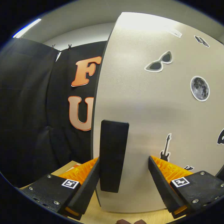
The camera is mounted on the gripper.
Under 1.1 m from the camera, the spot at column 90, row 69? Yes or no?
yes
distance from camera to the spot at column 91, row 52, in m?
roughly 0.752 m
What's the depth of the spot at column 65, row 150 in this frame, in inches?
roughly 32.4 in
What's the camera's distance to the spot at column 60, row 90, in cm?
roughly 82.4 cm
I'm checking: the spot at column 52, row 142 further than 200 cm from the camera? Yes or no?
no
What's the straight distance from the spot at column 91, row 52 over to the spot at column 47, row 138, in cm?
roughly 98.3 cm
